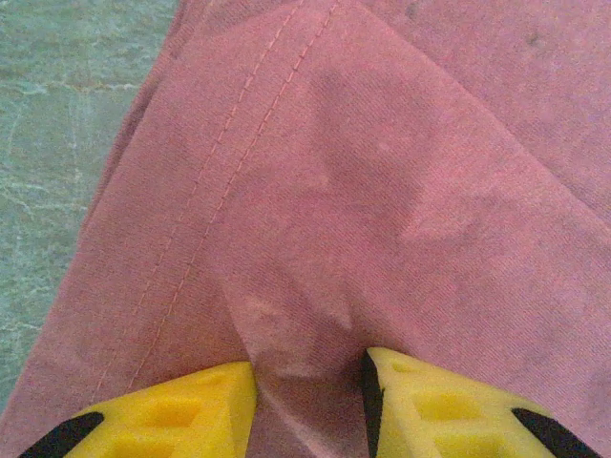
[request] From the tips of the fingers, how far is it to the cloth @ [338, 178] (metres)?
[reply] Approximately 0.048 metres.
